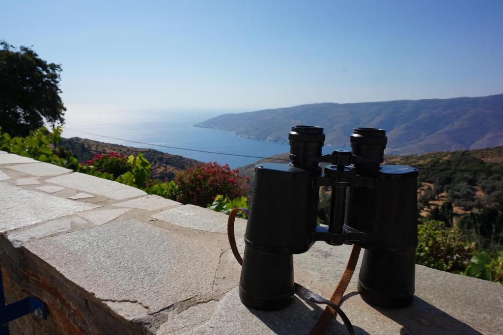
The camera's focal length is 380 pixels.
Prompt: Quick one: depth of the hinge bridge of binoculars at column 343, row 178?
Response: The estimated depth of the hinge bridge of binoculars at column 343, row 178 from the camera is 38 centimeters.

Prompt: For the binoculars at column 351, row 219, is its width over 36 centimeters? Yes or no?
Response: no

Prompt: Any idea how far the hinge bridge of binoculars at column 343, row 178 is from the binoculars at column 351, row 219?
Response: In the real scene, the hinge bridge of binoculars at column 343, row 178 and the binoculars at column 351, row 219 are separated by 6 centimeters, point to point.

